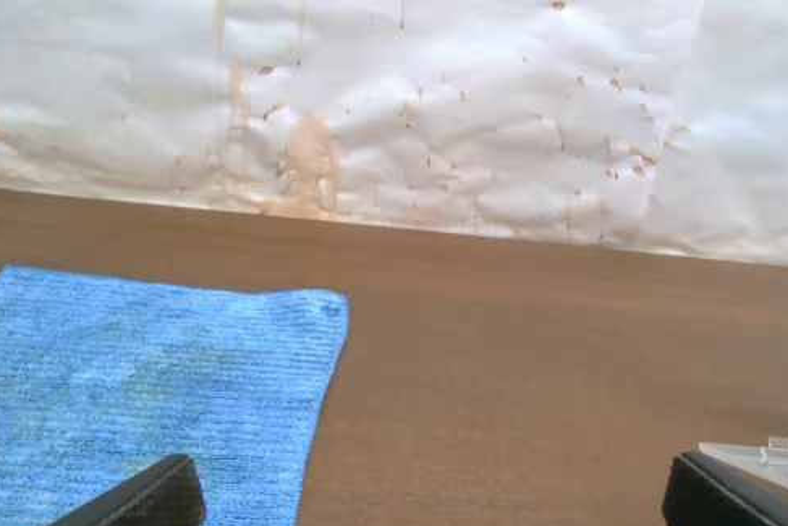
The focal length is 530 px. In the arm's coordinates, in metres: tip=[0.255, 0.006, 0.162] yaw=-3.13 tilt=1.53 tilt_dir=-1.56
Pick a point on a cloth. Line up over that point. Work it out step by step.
Cloth: pixel (88, 374)
Going straight down, the gripper lands: below the image
Error right in the image: about -0.220 m
Error up in the image: about 0.197 m
Image right, in the arm's axes = (cos(yaw), sin(yaw)) = (cos(-3.13), sin(-3.13)) = (-1.000, -0.012)
Image up, in the arm's axes = (-sin(yaw), cos(yaw)) = (0.012, -1.000)
Move = error right * image right + error up * image up = -0.220 * (-1.000, -0.012) + 0.197 * (0.012, -1.000) = (0.222, -0.194) m
Goal = tip + move = (0.255, 0.006) + (0.222, -0.194) = (0.477, -0.188) m
Length of the move = sqrt(0.222^2 + (-0.194)^2) = 0.295 m
Lined up before the move (within 0.02 m)? 0.295 >= 0.02, so no
